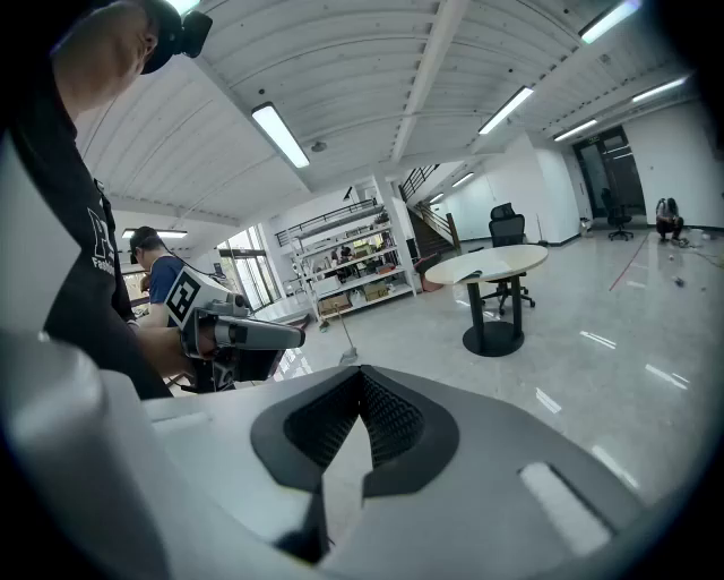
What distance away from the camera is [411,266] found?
3352mm

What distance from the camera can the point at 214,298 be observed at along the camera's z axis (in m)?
0.184

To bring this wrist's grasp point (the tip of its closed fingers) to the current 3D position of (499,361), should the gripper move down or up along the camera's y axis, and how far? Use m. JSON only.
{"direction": "down", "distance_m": 0.539}

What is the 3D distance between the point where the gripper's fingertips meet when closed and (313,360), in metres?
2.276

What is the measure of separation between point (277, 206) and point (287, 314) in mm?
2597

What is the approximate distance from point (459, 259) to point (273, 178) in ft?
10.312

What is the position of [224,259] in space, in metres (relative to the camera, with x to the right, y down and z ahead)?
(-5.036, -0.899, 5.134)

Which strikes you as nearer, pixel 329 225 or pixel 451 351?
pixel 451 351

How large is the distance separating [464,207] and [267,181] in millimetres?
6657

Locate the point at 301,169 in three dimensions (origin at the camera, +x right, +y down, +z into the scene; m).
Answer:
(-1.116, -2.052, 2.604)

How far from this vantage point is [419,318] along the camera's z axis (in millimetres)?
2267

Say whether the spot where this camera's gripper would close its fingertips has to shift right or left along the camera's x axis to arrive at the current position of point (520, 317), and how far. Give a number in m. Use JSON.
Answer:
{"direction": "right", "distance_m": 1.333}

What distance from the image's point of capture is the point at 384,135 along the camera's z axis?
7.574 feet

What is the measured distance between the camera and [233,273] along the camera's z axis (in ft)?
17.988

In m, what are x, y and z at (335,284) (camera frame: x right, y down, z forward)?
(-0.542, -0.001, 3.171)

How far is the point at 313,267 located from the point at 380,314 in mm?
1593

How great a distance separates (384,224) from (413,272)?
1093mm

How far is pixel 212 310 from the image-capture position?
0.552 ft

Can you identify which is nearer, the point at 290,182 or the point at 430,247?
the point at 290,182

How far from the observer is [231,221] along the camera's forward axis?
3.189 m

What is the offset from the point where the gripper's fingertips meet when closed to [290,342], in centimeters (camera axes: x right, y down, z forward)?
(-8.0, 1.5, 8.0)

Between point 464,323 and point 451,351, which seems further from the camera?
point 464,323

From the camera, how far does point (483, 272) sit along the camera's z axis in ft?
2.950

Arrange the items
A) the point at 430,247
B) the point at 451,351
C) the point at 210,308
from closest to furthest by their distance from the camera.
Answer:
the point at 210,308, the point at 451,351, the point at 430,247

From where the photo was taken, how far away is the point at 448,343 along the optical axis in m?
1.535

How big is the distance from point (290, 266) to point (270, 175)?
15.661ft

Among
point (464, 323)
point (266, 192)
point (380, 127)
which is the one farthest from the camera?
point (266, 192)
